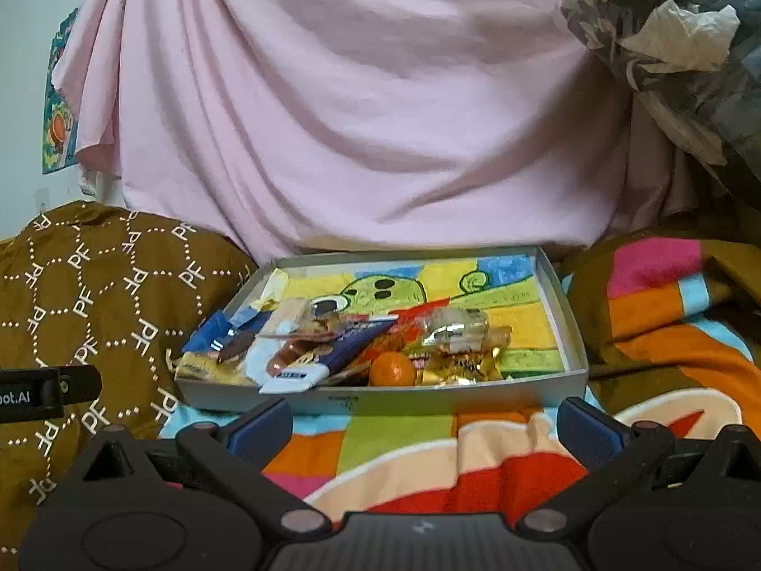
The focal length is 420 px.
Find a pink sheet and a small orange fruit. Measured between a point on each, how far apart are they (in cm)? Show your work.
Pink sheet: pixel (283, 81), depth ≈ 48.6 cm
Small orange fruit: pixel (392, 369), depth ≈ 29.8 cm
Gap in the image plane ≈ 38.6 cm
Depth gap = 48.6 − 29.8 = 18.8 cm
Distance = √(gap in the image plane² + depth gap²) = √(38.6² + 18.8²) = 42.9 cm
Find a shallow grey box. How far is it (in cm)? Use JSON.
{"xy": [513, 395], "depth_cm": 28.6}
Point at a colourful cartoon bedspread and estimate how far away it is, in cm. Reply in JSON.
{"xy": [702, 334], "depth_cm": 27.6}
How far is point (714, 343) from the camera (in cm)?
26.2
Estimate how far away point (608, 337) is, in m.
0.312
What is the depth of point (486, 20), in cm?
45.3
